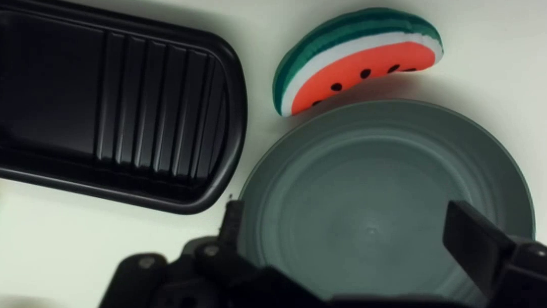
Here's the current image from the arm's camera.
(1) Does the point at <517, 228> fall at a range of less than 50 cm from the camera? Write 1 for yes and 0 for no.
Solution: 1
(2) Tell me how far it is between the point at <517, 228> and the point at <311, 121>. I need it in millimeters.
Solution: 196 mm.
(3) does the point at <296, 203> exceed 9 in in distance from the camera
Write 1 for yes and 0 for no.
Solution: 1
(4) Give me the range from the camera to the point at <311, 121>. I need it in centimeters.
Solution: 28.8 cm.
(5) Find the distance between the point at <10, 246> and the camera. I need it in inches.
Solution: 14.2 in.
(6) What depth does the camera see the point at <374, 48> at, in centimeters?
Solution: 26.0 cm.
